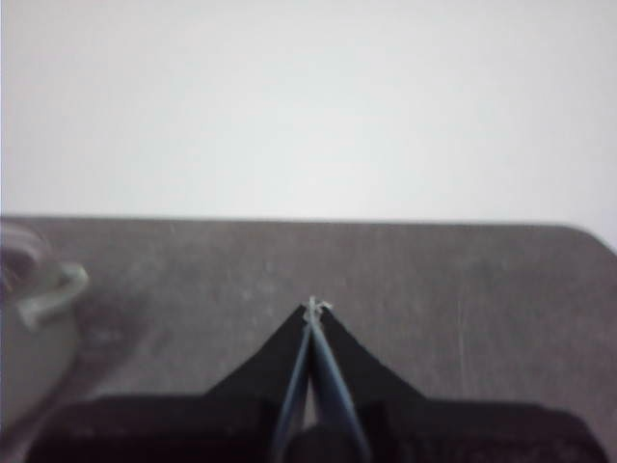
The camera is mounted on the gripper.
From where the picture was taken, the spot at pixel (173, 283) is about 61.2 centimeters away.
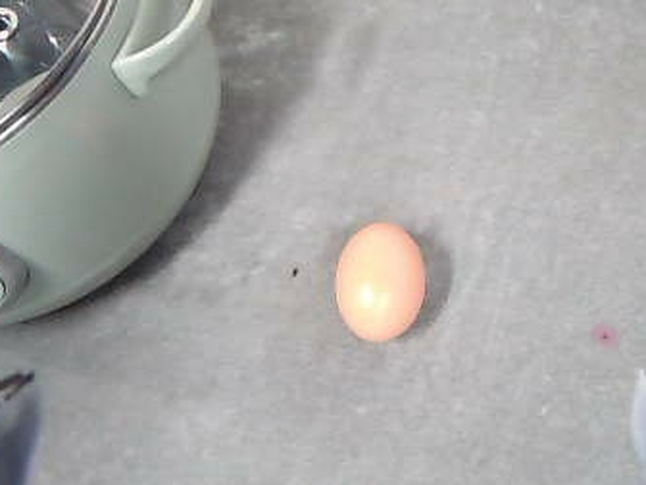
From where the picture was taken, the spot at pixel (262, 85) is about 51.5 centimeters away.
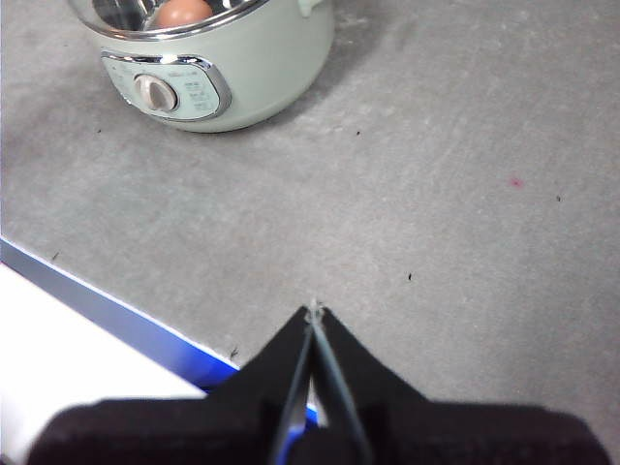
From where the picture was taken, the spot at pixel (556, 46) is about 45.5 centimeters away.
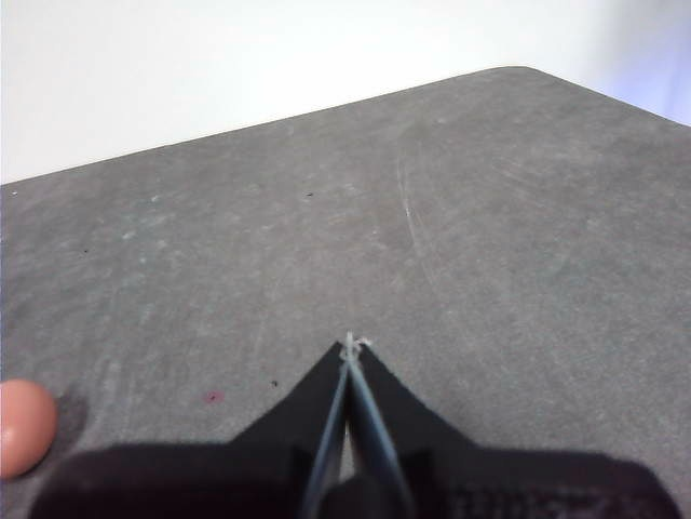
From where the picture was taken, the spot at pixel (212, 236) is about 45.7 centimeters away.
